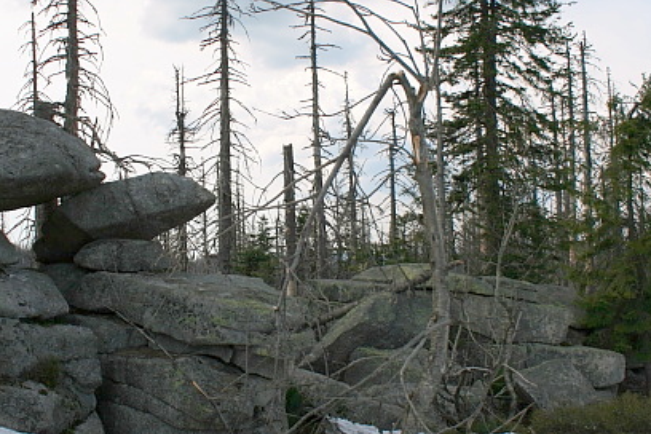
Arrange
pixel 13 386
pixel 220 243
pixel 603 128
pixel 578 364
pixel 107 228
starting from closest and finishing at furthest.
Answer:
pixel 13 386 < pixel 107 228 < pixel 578 364 < pixel 220 243 < pixel 603 128

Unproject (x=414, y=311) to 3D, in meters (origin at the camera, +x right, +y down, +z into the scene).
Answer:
(1.71, 1.84, 15.35)

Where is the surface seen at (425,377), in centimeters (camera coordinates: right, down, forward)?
(66, 107, 529)

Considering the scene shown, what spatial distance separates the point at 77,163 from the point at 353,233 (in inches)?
239

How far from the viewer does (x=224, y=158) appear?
1940 centimetres

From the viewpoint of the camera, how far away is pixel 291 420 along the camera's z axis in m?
10.5

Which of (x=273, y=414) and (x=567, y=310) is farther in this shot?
(x=567, y=310)

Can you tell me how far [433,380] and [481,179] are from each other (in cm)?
1516

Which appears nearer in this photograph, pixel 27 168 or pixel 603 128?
pixel 27 168

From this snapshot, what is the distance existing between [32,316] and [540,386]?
28.2 feet

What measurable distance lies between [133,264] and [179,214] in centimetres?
100

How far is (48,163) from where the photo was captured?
9.79 meters

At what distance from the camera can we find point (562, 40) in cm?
2152

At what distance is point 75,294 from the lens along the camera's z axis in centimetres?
1101

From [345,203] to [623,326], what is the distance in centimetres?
1231

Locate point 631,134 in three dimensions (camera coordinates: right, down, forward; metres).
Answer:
(6.47, -1.75, 16.96)

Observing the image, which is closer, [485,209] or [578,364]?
[578,364]

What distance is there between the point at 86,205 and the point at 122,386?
2.77 m

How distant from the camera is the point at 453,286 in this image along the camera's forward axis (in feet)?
45.4

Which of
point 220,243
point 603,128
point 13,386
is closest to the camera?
point 13,386

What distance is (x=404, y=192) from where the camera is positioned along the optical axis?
611cm

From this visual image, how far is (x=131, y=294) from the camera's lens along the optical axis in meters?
10.6

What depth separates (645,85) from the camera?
17.5 m
